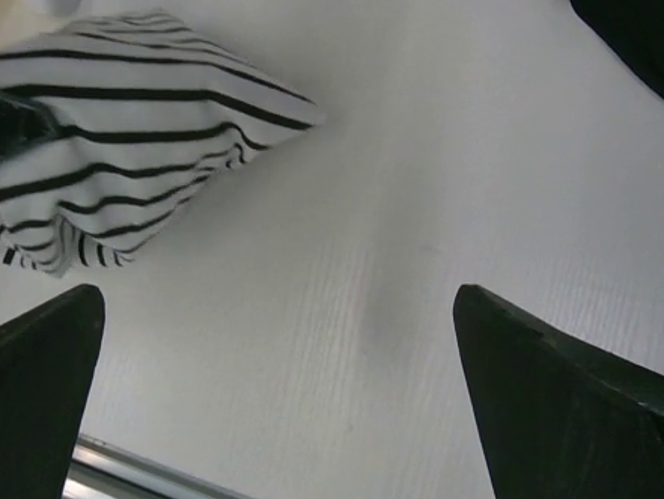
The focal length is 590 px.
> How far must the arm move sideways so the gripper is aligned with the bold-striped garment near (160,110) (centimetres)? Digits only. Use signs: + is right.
-5.9
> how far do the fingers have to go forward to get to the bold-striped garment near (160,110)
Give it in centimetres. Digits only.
14.0
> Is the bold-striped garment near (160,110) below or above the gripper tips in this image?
above
